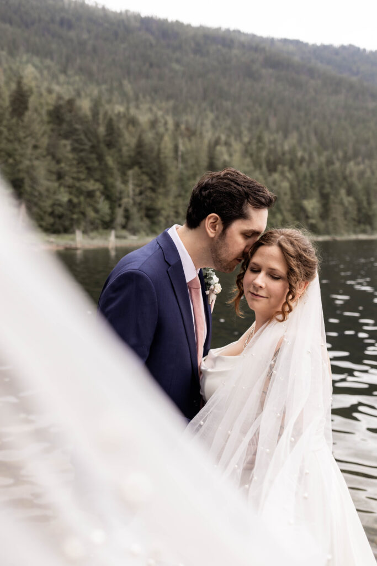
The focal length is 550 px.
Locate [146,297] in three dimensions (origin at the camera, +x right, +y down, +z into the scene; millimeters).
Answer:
(-241, 81, 3164)

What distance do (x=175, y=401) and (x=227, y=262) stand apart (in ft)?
3.15

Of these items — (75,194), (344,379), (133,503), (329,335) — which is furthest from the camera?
(75,194)

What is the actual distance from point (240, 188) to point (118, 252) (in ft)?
162

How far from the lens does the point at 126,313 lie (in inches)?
122

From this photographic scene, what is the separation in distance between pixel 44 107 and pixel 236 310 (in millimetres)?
78455

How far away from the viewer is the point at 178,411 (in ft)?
11.6

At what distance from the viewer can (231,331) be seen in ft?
59.7

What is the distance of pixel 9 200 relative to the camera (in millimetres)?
1447

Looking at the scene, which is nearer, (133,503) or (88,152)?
(133,503)

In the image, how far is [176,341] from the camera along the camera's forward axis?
3.38 metres

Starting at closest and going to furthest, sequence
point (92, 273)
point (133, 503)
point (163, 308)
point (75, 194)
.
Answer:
1. point (133, 503)
2. point (163, 308)
3. point (92, 273)
4. point (75, 194)

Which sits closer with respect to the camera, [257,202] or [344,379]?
[257,202]

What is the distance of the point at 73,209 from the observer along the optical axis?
69.5 m

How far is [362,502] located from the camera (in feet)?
23.4

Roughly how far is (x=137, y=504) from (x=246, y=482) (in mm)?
1212

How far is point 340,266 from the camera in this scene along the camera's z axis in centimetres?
4200

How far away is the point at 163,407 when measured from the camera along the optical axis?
2.47 meters

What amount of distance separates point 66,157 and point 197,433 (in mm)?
72494

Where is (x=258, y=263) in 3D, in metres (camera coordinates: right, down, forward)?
(0.48, -0.13, 3.73)

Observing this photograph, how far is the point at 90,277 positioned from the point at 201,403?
27494mm

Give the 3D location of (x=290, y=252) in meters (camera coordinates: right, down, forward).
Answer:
(0.68, -0.20, 3.67)

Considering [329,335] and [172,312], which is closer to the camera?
[172,312]
